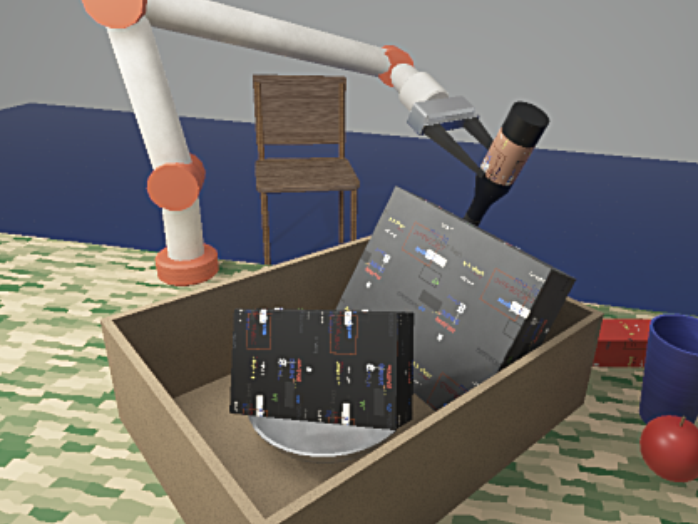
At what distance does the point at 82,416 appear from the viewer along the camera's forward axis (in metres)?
0.620

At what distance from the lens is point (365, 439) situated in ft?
1.866

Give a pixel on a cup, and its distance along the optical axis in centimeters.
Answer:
(680, 370), 52.9 centimeters

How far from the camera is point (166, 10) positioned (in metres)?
0.732

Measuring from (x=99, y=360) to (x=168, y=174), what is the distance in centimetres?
25.4

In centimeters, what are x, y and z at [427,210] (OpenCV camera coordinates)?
(8.5, -5.5, 59.1)

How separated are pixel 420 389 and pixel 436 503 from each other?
112 mm

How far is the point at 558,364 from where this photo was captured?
53.5 centimetres

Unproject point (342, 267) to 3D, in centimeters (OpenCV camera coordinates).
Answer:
(-0.7, 0.6, 71.7)

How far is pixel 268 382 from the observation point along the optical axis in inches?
20.51

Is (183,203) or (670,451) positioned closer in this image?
(670,451)

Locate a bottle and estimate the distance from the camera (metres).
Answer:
(508, 156), 0.814 metres

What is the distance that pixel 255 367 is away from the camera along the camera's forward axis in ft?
1.733

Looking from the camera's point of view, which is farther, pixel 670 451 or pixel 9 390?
pixel 9 390

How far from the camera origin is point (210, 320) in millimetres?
627

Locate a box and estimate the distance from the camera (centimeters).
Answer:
(323, 365), 49.7 centimeters

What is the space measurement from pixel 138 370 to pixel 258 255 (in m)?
2.352

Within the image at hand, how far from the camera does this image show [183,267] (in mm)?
847

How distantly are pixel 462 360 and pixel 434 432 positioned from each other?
0.371 ft

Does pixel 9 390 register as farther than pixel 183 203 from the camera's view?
No
